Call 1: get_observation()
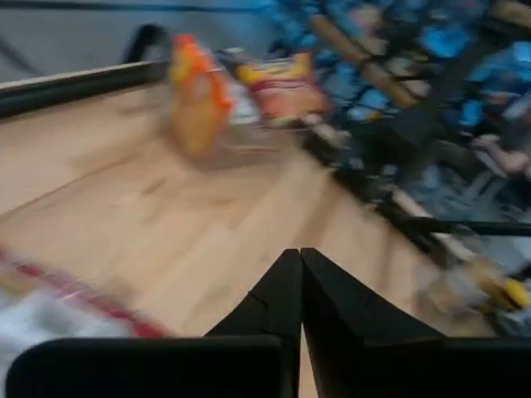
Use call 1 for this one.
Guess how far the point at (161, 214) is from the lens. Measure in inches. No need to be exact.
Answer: 16 inches
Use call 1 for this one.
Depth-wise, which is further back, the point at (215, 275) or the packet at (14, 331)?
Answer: the point at (215, 275)
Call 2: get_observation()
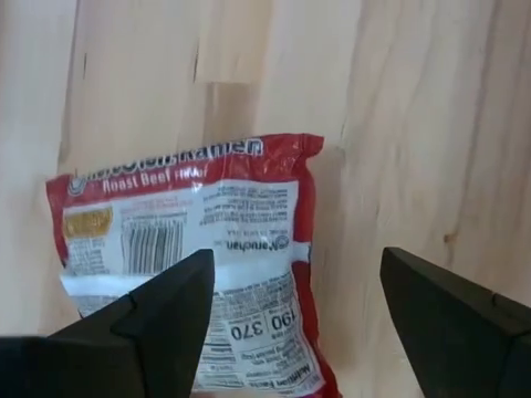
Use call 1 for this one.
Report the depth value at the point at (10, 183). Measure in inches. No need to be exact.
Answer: 13 inches
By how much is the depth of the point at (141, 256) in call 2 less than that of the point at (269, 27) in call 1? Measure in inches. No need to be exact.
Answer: 167 inches
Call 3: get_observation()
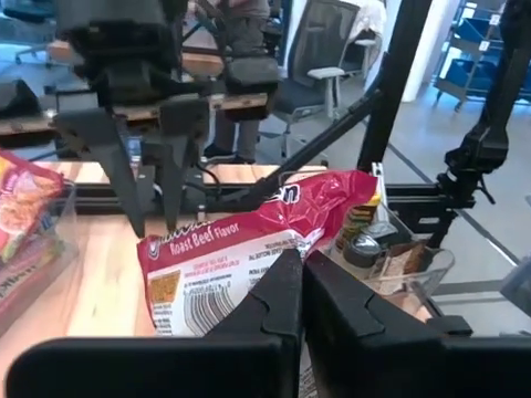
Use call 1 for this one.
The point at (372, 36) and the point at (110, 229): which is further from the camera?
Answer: the point at (372, 36)
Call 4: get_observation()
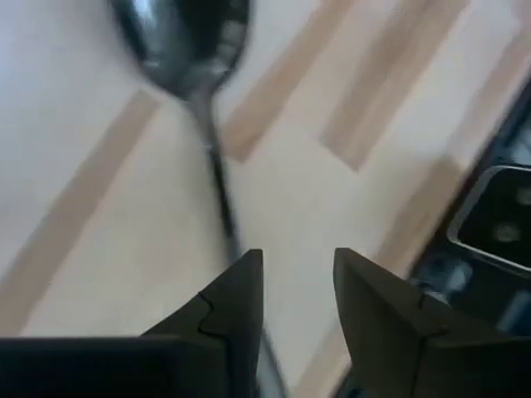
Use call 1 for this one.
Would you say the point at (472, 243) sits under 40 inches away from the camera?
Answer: yes
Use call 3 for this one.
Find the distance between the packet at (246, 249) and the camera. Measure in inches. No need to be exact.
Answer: 5 inches
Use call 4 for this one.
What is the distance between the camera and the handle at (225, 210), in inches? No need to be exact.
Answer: 5 inches
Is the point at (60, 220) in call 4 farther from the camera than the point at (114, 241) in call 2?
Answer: no
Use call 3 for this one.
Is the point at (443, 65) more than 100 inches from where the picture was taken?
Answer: yes
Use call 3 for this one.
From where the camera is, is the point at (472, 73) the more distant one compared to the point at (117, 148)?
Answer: yes
